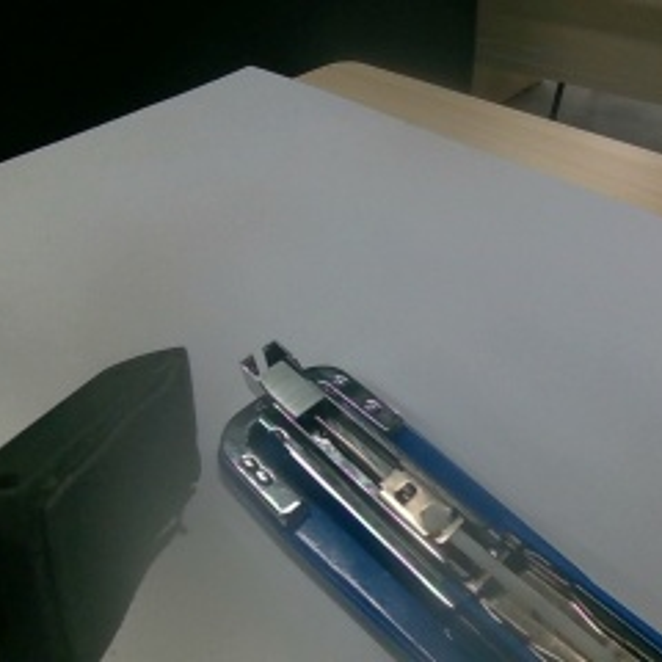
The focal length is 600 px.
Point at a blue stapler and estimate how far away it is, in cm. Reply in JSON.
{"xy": [453, 583], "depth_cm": 15.1}
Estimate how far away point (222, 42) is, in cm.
81.3
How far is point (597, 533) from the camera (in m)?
0.19
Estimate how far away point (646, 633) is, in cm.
13.5
